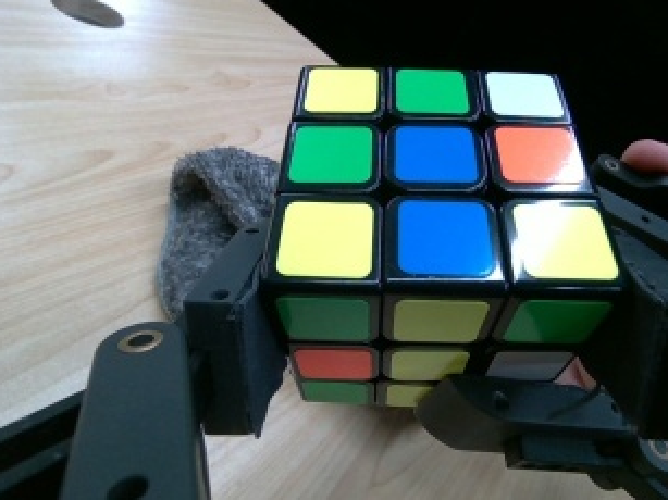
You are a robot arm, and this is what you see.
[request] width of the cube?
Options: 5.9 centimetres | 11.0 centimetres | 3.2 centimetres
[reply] 5.9 centimetres
